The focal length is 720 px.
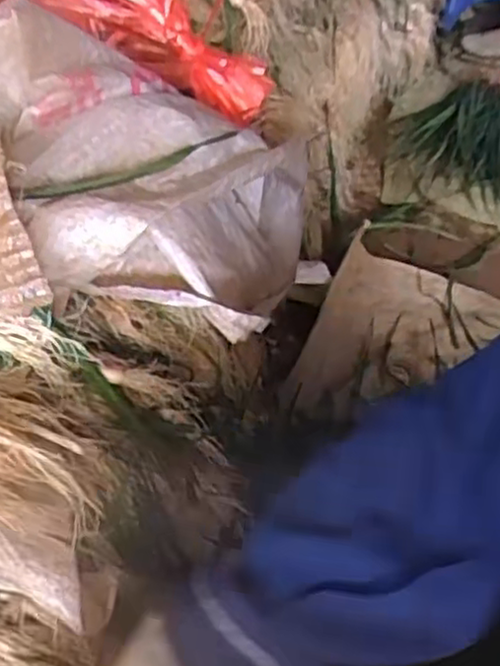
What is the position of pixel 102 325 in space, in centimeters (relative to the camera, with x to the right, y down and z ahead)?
(-12.3, -0.6, 58.7)

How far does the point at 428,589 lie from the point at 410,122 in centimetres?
144.5

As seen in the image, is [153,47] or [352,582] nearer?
[352,582]

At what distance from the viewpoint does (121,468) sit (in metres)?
0.54

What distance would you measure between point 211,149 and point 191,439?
23.9 centimetres

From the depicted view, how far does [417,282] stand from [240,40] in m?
0.61

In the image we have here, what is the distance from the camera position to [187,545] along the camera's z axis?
596 mm

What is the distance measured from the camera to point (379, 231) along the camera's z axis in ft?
4.48

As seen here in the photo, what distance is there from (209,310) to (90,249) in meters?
0.11

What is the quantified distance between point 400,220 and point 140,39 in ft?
2.72

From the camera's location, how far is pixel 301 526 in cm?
36.3

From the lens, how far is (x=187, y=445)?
23.80 inches

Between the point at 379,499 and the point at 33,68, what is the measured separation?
1.322 feet

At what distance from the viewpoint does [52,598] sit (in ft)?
1.46

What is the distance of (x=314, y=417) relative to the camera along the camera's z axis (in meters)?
1.03

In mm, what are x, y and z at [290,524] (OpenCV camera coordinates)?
(19, 96, 365)

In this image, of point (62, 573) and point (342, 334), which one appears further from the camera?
point (342, 334)

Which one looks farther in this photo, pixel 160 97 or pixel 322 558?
pixel 160 97

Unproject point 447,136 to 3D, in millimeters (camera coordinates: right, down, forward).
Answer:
(414, -419, 1605)

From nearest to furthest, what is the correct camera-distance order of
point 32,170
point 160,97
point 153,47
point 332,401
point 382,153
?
point 32,170, point 160,97, point 153,47, point 332,401, point 382,153

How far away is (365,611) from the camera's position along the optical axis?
0.34 meters

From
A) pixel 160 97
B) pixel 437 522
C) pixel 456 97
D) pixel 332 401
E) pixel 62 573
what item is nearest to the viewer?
pixel 437 522

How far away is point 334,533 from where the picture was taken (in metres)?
0.36
